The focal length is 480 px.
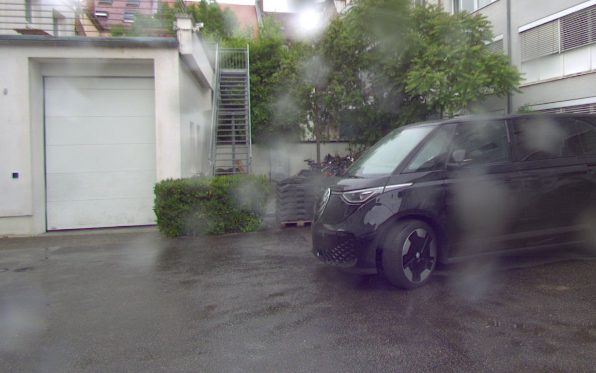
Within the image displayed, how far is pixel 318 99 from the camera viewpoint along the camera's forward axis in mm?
17369

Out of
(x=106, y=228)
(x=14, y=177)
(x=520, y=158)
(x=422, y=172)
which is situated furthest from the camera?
(x=106, y=228)

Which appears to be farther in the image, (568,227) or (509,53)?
(509,53)

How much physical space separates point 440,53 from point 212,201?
10904 millimetres

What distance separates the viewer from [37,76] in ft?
35.9

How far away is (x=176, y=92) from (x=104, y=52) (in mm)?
1677

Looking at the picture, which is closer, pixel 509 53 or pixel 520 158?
pixel 520 158

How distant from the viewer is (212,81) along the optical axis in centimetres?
1707

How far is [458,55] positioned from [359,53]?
3.79 meters

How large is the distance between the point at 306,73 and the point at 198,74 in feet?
14.7

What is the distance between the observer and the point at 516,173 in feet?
17.2

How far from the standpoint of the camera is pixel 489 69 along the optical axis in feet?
50.9

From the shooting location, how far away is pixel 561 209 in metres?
5.53

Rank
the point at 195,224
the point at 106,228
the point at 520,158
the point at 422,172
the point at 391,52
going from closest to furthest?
the point at 422,172
the point at 520,158
the point at 195,224
the point at 106,228
the point at 391,52

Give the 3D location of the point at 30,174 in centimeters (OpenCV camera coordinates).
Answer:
(-546, -27, 1060)

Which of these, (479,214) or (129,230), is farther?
(129,230)

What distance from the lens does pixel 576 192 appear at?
5.52 m

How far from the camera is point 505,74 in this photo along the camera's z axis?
14874 millimetres

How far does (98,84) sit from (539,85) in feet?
47.7

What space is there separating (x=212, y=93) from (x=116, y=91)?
6534 millimetres

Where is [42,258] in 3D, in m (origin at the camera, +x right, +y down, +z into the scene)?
(-5.47, 1.47, 11.23)

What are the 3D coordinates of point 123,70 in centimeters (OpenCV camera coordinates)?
(-391, -257, 1117)

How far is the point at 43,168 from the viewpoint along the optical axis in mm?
11254
